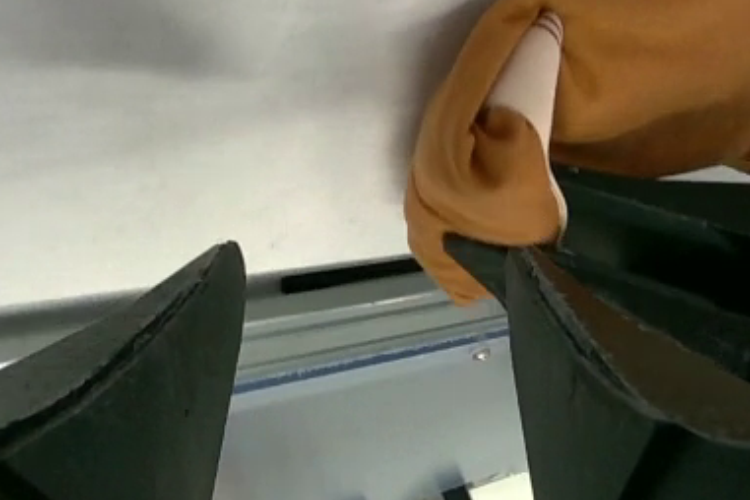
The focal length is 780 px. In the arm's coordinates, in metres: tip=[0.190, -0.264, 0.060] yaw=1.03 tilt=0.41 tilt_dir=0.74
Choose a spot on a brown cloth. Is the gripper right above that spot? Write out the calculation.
Brown cloth: pixel (711, 58)
Going straight down, the gripper lands at: (299, 70)
Error right in the picture ~ 0.111 m
Error up in the picture ~ -0.029 m
Picture right, in the arm's axes = (cos(yaw), sin(yaw)) = (cos(1.03), sin(1.03)) = (0.515, 0.857)
Picture up, in the arm's axes = (-sin(yaw), cos(yaw)) = (-0.857, 0.515)
Move = error right * picture right + error up * picture up = 0.111 * (0.515, 0.857) + (-0.029) * (-0.857, 0.515) = (0.082, 0.080) m
New position = tip + move = (0.190, -0.264) + (0.082, 0.080) = (0.272, -0.184) m
Length of the move = sqrt(0.082**2 + 0.080**2) = 0.115 m
Lined up (within 0.02 m)? 0.115 >= 0.02, so no
